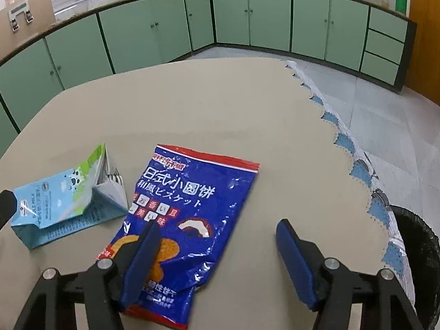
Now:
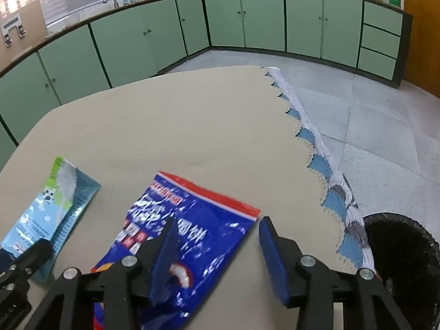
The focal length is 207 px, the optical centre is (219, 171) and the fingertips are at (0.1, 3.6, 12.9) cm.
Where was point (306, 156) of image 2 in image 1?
[332, 135]
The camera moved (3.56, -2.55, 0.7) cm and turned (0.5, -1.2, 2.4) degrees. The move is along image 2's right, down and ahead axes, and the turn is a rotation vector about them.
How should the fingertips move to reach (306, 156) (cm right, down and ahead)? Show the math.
Match in image 1: (332, 135)
Lens distortion: too large to triangulate
Estimated depth ≈ 16.7 cm
Right of the camera ≈ 7.5 cm
Down from the camera ≈ -1.3 cm
Offset = (right, down, depth) - fingertips = (7.5, -1.3, 16.7) - (0.1, 3.6, 12.9) = (7.4, -4.9, 3.8) cm
Would the fingertips close on that exact spot? no
